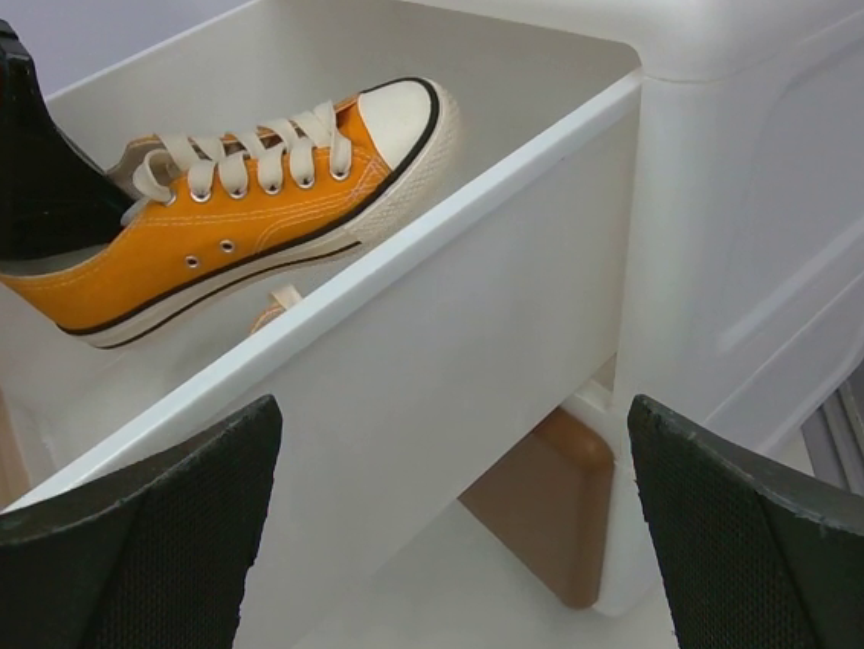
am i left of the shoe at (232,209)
No
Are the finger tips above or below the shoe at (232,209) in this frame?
Below
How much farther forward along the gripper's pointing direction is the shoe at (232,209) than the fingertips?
0.150 m
